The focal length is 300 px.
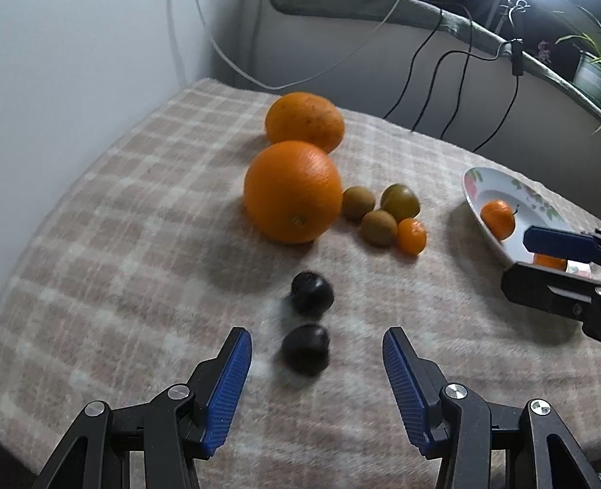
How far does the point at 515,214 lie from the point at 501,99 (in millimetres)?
305

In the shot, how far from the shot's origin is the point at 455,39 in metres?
0.366

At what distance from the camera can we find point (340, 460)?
0.114 meters

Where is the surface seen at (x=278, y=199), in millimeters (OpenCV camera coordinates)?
(-12, -25, 167)

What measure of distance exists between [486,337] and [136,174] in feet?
0.994

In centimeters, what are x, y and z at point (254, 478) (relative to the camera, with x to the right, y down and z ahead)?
(-2.3, 10.5, 10.4)

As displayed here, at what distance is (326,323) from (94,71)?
11.39 inches

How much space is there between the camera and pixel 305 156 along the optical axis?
0.579 feet

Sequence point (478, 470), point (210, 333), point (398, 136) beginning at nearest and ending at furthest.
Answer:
point (478, 470), point (210, 333), point (398, 136)

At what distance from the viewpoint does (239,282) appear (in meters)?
0.175

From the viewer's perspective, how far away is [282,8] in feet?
1.303

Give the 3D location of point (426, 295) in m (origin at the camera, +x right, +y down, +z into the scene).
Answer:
(0.086, 0.034, 0.190)

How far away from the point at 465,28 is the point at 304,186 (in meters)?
0.466

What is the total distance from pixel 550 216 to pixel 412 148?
19.4cm

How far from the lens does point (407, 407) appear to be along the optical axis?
7.9 centimetres

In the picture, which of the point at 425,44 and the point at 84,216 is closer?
the point at 84,216

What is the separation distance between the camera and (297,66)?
47.9 centimetres

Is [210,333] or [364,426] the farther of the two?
[210,333]

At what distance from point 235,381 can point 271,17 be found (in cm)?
55.7

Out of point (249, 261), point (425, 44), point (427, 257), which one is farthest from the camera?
point (425, 44)

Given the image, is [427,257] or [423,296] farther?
[427,257]

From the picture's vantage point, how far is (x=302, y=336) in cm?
14.1

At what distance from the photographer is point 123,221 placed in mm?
190
